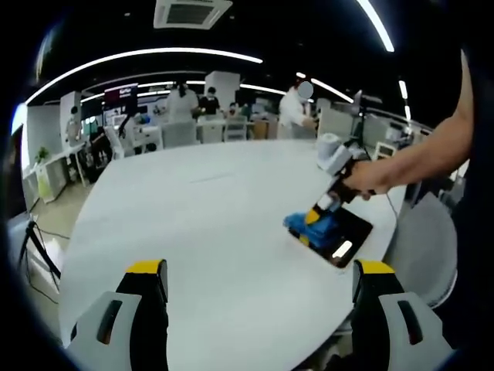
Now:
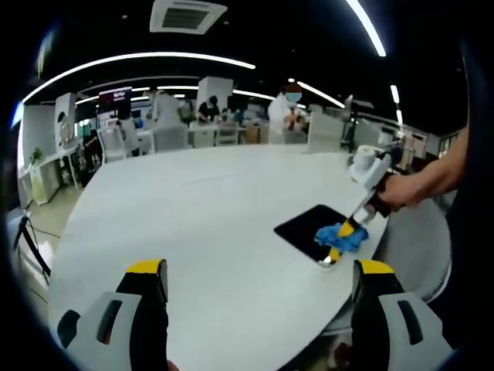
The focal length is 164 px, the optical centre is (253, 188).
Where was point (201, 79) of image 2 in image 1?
[207, 74]
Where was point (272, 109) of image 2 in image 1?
[283, 104]
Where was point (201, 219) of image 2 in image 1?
[210, 218]
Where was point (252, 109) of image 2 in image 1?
[260, 103]
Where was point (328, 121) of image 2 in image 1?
[336, 116]
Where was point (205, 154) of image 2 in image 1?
[213, 150]
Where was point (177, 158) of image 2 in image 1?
[184, 153]
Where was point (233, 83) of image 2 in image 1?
[240, 77]
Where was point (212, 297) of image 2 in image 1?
[220, 298]
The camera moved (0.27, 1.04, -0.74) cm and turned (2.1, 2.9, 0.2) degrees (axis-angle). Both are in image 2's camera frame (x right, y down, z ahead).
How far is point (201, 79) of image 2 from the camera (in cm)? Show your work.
Same point in image 1: (207, 74)
Lens distortion: too large to triangulate
Depth: about 407.3 cm
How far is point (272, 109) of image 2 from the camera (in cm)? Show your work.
Same point in image 1: (283, 104)
Lens distortion: too large to triangulate
Depth: about 185.1 cm
